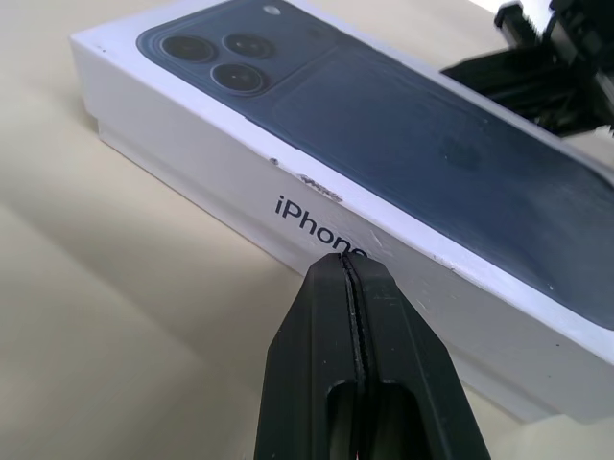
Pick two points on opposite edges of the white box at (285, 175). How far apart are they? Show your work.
True size ≈ 17.8 cm
Endpoints: (105, 25), (577, 419)
Size in the image = sqrt((577 - 105)^2 + (419 - 25)^2) = 615 px
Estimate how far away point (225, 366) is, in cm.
10.2
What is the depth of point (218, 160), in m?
0.107
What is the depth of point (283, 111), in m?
0.110
